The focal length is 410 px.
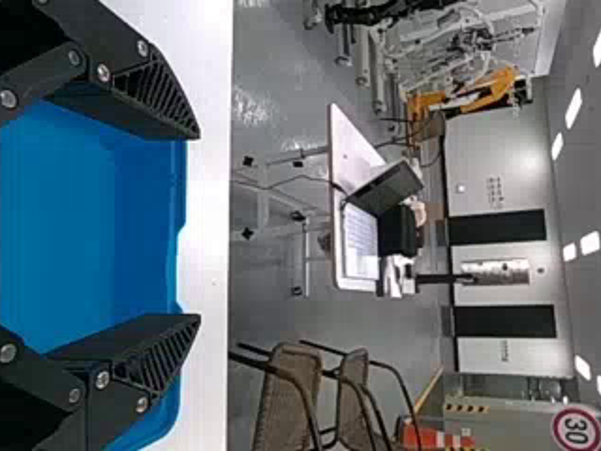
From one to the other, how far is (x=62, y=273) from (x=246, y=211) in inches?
65.75

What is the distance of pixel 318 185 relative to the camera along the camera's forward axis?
2.951 meters

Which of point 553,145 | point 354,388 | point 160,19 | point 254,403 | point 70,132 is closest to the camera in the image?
point 70,132

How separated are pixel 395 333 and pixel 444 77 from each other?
3.264m

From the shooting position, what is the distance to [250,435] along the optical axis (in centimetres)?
192.9

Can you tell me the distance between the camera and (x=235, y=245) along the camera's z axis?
1954 mm

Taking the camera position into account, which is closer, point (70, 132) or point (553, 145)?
point (70, 132)

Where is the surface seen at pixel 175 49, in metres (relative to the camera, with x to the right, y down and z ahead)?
(-0.168, -0.239, 0.567)

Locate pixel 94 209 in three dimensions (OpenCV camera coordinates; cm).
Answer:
(-20.7, -1.6, 43.3)

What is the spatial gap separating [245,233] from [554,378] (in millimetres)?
8059

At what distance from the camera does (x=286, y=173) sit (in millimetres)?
2493

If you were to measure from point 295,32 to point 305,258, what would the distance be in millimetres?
1546

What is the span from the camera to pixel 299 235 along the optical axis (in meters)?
2.590

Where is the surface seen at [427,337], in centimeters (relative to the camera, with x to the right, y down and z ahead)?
(209.8, 184.9, 656.8)

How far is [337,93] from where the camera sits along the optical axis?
3.451m

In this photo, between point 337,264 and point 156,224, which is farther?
point 337,264

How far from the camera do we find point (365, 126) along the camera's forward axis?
4.130 meters

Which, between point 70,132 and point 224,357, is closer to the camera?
point 70,132

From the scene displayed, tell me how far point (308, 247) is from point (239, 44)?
1.216m

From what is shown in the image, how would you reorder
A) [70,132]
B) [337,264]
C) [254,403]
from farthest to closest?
[254,403] → [337,264] → [70,132]

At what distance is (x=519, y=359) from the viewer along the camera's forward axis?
7.406 m

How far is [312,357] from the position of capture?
1.596 meters

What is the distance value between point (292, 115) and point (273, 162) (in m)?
1.241
